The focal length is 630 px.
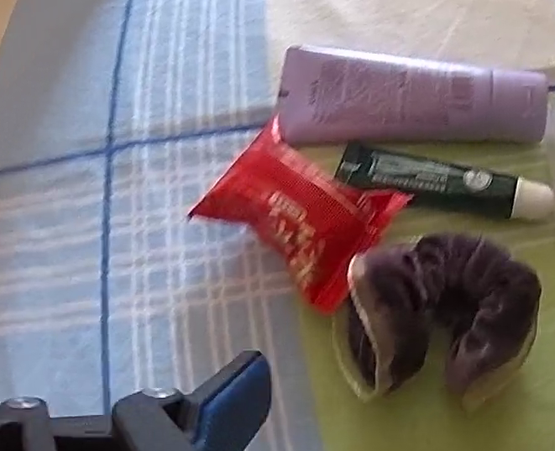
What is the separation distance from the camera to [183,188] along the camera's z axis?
252 mm

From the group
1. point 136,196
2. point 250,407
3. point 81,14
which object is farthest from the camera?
point 81,14

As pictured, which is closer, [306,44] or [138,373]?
[138,373]

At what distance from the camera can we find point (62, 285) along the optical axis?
237 mm

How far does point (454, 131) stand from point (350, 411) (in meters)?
0.115

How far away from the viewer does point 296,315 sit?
0.219 m

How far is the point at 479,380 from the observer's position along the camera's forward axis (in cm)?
17.4

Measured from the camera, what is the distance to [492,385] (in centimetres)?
17.9

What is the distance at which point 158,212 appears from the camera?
0.812 feet

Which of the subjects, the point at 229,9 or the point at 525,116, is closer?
the point at 525,116

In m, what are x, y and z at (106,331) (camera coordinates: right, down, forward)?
(-0.065, 0.039, 0.226)

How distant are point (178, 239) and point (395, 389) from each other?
0.099 m

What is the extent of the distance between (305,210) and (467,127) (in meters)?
0.076

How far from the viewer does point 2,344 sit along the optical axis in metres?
0.228

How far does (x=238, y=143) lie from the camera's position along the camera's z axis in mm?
259

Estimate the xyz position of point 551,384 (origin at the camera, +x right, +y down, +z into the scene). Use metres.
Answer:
(0.090, 0.055, 0.192)

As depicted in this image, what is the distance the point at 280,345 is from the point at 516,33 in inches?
7.17
